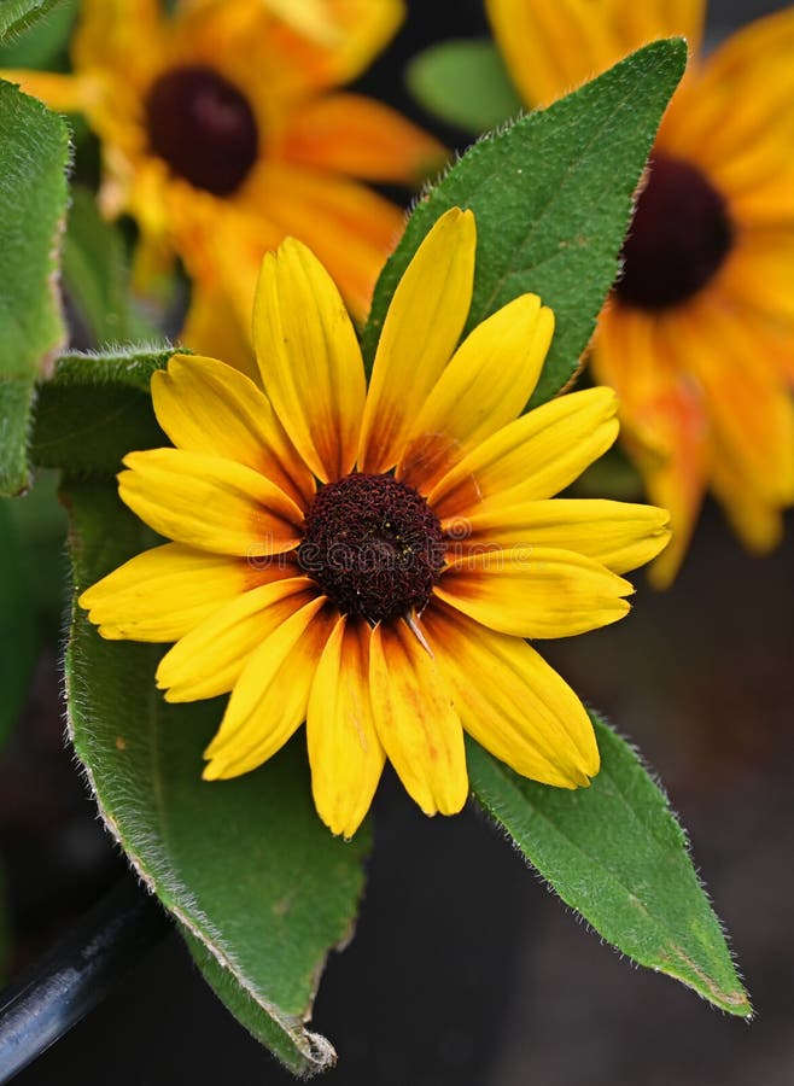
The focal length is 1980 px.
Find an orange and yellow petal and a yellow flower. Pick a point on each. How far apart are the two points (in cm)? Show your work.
Orange and yellow petal: at (419, 336), depth ≈ 23.3 cm
Yellow flower: at (379, 537), depth ≈ 23.1 cm
Difference across the image ≈ 2.4 cm
Depth difference = 23.3 - 23.1 = 0.2 cm
Total distance = √(difference across the image² + depth difference²) = √(2.4² + 0.2²) = 2.4 cm
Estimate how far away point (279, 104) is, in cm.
35.0
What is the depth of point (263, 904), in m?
0.250
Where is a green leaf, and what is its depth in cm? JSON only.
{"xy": [204, 825], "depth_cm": 25.0}
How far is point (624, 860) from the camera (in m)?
0.236
